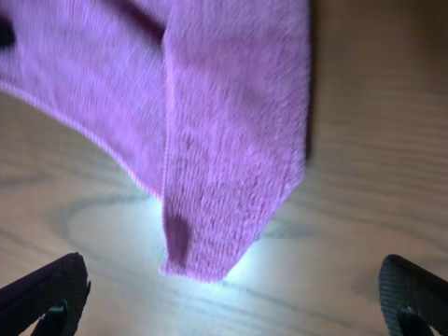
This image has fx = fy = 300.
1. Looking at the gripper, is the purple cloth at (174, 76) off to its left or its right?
Left.
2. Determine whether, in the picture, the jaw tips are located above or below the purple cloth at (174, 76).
Below.
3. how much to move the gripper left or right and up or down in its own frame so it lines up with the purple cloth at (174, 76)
Left by 31 millimeters and up by 47 millimeters.
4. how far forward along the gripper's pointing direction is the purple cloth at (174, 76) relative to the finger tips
~102 millimeters.
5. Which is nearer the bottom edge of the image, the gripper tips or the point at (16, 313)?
The point at (16, 313).
